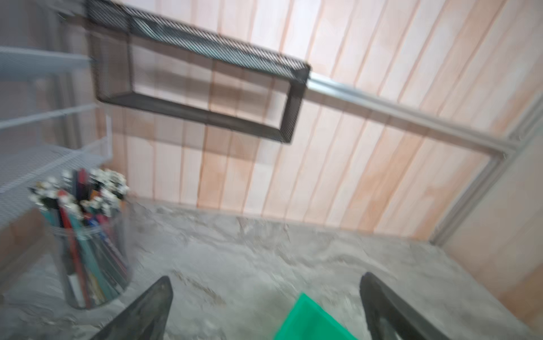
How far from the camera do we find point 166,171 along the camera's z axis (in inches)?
19.59

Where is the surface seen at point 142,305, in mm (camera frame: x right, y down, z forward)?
(-48, 47, 73)

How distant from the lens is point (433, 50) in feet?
1.436

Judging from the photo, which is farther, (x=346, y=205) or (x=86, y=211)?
(x=346, y=205)

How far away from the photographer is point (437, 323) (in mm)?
414

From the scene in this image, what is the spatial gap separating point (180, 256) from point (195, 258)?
1.21 inches

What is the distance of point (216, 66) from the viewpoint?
405mm

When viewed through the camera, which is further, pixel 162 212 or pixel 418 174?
pixel 418 174

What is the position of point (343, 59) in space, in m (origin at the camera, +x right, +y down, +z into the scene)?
(0.169, -0.236, 0.423)

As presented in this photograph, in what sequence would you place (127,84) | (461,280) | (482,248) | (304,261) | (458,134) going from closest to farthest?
1. (127,84)
2. (304,261)
3. (458,134)
4. (461,280)
5. (482,248)

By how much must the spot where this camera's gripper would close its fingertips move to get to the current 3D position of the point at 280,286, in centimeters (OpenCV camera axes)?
(2.8, 17.2, 30.1)

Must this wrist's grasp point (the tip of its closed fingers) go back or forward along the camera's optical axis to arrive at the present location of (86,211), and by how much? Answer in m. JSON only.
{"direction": "forward", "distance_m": 0.136}

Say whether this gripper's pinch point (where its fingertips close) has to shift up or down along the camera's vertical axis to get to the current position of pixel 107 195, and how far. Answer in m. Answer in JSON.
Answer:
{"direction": "up", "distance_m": 0.025}

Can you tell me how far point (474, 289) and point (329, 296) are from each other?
1.567ft

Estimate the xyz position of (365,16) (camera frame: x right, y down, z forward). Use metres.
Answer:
(0.203, -0.303, 0.393)

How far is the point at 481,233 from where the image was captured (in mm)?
634

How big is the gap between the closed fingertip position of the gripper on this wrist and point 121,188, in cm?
27.6

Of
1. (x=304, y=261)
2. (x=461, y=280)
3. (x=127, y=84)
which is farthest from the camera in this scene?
(x=461, y=280)

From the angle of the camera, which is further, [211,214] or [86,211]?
[211,214]

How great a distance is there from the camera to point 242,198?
55.7 centimetres

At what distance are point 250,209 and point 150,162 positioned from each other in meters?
0.293

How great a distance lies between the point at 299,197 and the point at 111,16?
1.750 ft

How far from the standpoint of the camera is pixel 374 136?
525 millimetres

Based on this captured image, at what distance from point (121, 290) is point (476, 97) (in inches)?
34.69

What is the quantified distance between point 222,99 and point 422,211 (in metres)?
0.736

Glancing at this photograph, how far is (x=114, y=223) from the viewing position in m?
0.242

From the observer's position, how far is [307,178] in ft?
1.832
